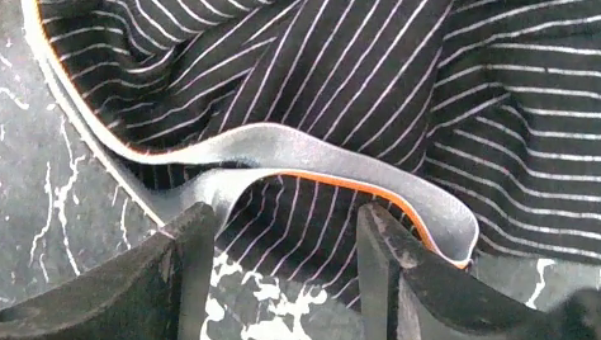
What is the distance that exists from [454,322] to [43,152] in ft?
0.581

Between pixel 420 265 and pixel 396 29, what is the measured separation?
6.3 centimetres

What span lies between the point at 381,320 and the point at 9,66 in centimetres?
15.5

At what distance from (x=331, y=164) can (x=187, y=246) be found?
0.147 feet

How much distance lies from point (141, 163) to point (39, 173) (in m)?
0.063

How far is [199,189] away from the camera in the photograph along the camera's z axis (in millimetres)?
163

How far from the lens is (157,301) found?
0.325 ft

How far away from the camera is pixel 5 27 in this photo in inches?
7.22

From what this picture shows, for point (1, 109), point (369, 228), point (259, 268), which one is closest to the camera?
point (369, 228)

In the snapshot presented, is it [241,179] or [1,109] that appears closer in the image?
[241,179]

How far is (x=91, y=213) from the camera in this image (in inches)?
8.07

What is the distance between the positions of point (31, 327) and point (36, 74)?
14.4 cm

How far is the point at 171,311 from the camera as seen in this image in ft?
0.356

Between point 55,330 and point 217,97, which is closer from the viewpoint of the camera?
point 55,330

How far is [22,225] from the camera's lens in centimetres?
22.2

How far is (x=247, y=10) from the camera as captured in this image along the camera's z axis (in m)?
0.148

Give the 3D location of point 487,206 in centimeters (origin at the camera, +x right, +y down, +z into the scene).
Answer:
(5.0, 1.0, 14.7)

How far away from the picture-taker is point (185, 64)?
6.33 inches

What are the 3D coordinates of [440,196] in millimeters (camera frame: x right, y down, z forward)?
(37, 7, 145)

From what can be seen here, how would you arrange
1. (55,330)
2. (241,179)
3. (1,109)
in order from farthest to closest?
(1,109), (241,179), (55,330)

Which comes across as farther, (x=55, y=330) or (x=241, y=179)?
(x=241, y=179)

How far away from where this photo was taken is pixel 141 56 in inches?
6.53

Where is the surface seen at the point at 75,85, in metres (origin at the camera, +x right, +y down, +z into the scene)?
(-0.067, -0.025, 0.164)
